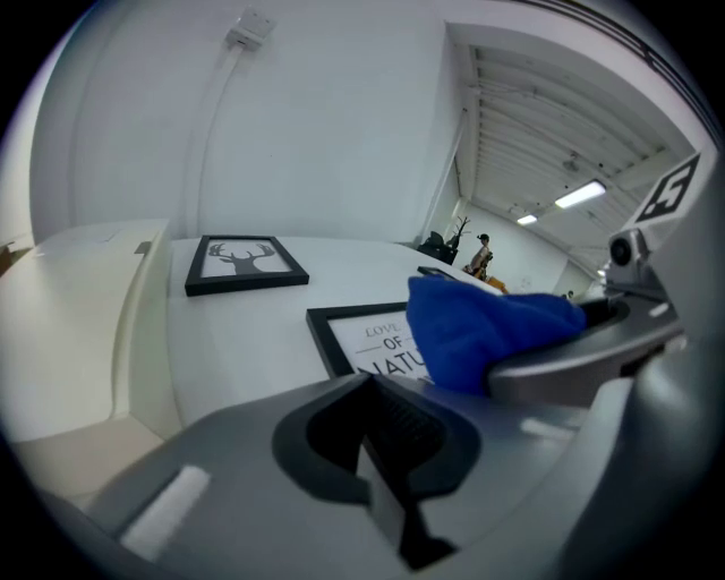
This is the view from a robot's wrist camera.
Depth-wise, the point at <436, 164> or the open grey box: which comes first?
This photo doesn't show any open grey box.
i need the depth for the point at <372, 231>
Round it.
92 cm or so.
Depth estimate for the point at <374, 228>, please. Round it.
92 cm.
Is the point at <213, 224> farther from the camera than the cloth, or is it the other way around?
It's the point at <213, 224>.
